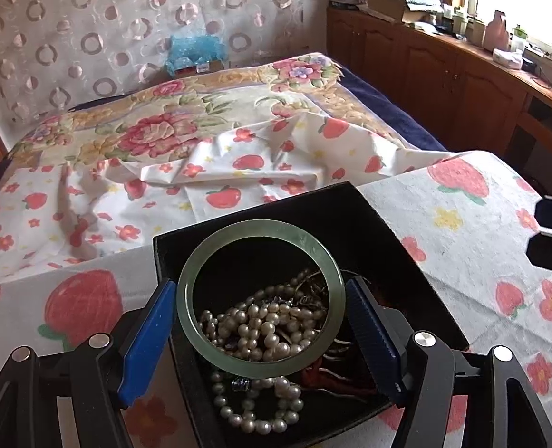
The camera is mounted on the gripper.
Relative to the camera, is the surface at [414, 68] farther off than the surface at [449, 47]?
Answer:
Yes
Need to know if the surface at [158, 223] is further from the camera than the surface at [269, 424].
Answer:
Yes
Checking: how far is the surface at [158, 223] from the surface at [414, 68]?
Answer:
57.3 in
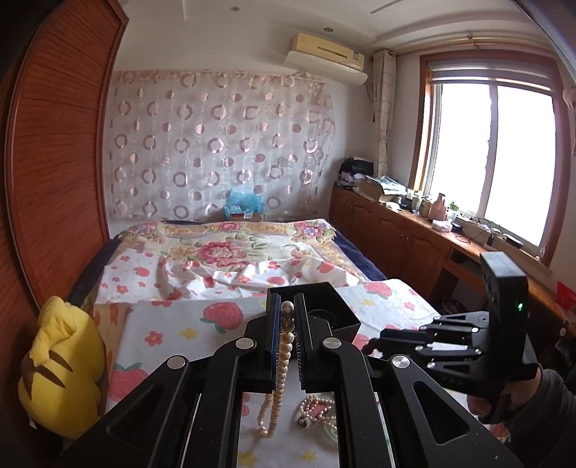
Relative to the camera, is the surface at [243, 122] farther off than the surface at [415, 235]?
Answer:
Yes
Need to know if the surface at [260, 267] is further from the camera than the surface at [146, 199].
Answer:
No
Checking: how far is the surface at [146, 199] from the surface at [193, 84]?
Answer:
46.5 in
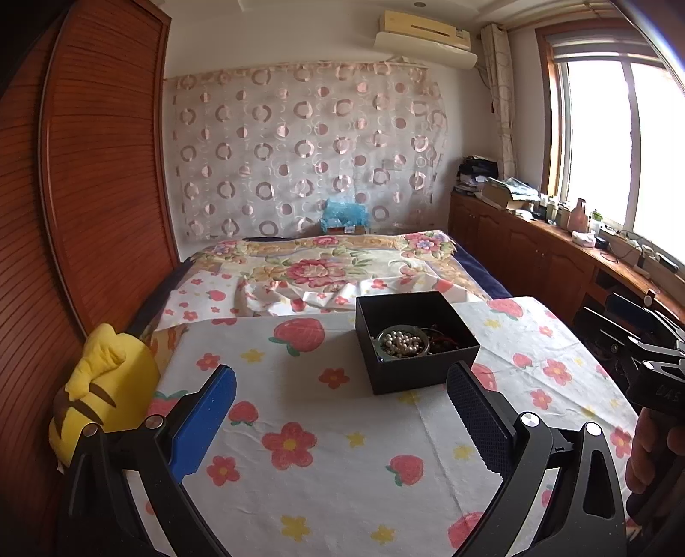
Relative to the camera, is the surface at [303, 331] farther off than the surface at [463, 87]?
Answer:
No
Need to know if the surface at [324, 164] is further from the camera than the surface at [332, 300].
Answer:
Yes
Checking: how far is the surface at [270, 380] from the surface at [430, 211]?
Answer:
87.8 in
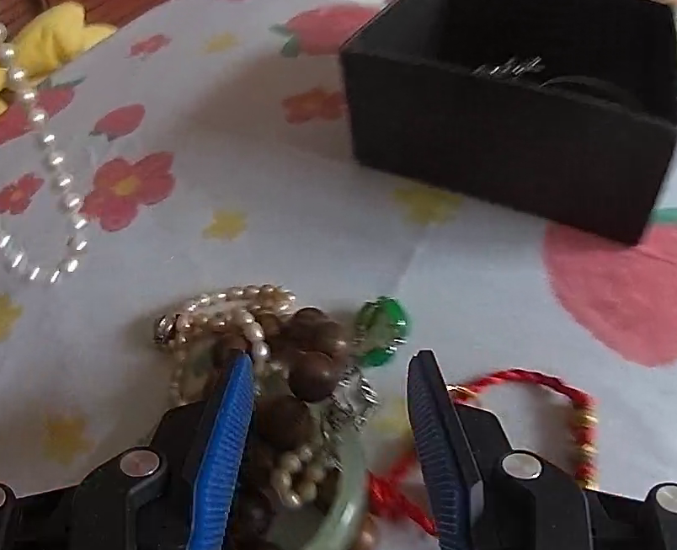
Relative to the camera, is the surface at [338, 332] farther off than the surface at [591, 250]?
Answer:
No
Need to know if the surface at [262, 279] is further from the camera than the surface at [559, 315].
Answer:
Yes
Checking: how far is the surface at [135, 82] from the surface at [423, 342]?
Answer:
10.3 in
